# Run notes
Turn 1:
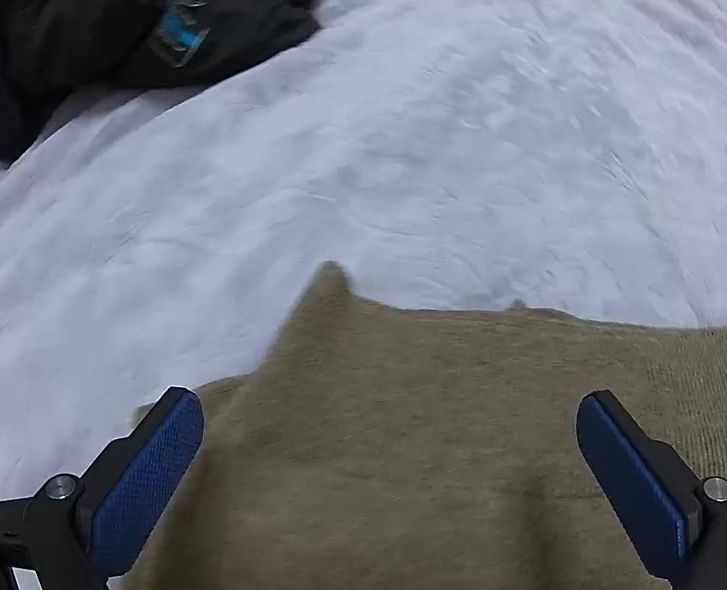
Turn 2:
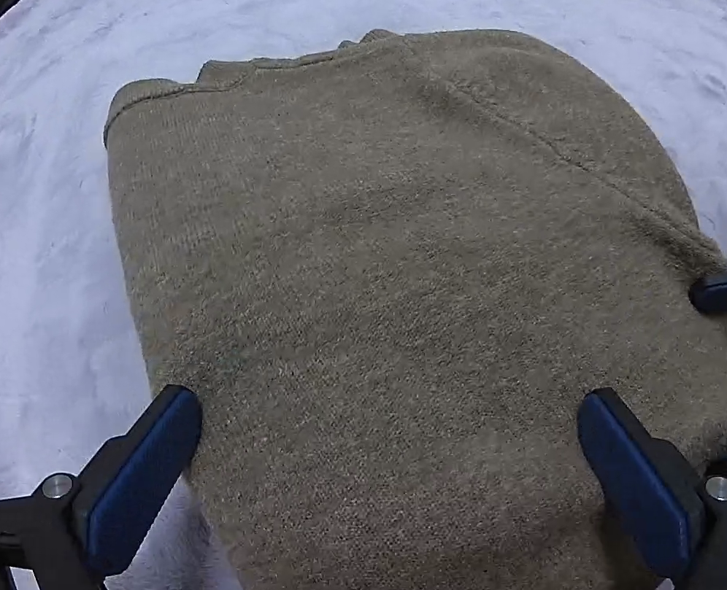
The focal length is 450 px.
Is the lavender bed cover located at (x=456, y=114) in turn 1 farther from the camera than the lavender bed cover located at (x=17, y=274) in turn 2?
Yes.

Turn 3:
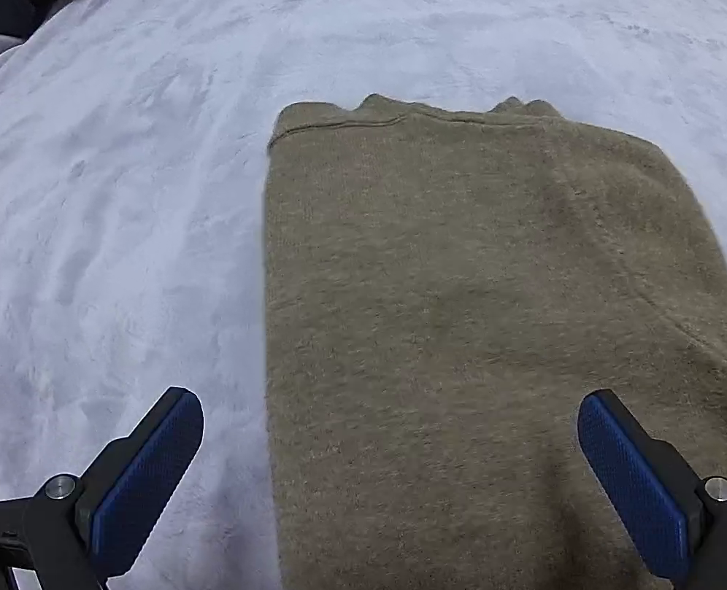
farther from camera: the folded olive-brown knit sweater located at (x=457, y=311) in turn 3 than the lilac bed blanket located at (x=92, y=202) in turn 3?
No.

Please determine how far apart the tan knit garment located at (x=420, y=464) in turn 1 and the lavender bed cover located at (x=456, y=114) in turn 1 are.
22.6 cm.

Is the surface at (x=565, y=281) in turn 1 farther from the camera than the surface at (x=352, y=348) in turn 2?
Yes.

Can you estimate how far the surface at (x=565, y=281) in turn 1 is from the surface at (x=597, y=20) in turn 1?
44.4 cm.

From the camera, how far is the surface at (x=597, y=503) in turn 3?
11.8 cm.

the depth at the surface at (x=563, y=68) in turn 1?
32.7 cm.

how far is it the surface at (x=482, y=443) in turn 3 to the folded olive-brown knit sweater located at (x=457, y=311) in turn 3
5.0 cm.

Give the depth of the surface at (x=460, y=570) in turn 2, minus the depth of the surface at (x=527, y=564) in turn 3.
-2.8 cm.

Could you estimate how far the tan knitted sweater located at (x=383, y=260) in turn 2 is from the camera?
12.5 cm.

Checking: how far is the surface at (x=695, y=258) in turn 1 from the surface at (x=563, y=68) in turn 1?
21.7 cm.

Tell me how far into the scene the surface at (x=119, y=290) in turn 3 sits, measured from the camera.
21.6 cm.

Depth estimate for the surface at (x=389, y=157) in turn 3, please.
21.2 cm.

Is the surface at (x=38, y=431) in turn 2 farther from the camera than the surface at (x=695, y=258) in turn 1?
No.

